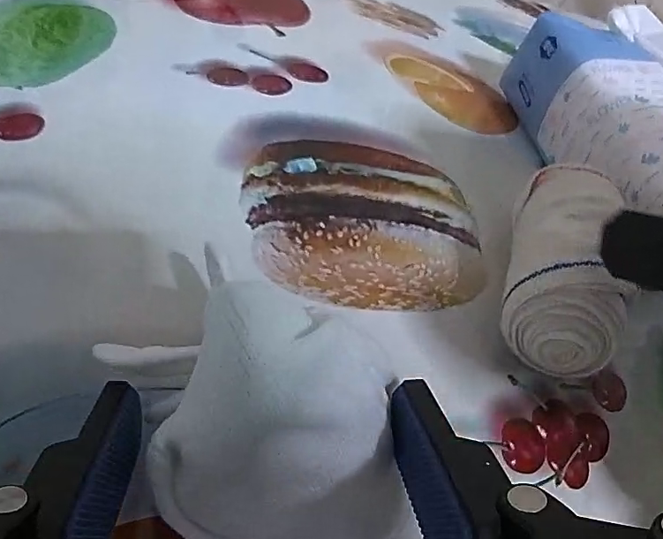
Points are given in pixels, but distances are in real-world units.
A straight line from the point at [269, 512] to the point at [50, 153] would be 0.15 meters long.
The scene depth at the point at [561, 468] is 0.16 meters.
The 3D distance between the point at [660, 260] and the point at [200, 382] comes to 0.12 meters.
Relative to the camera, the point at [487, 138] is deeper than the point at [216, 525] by 0.16 meters.
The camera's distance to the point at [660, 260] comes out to 0.12 meters.
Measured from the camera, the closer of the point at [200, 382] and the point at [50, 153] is the point at [200, 382].
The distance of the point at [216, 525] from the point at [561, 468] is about 0.11 meters.
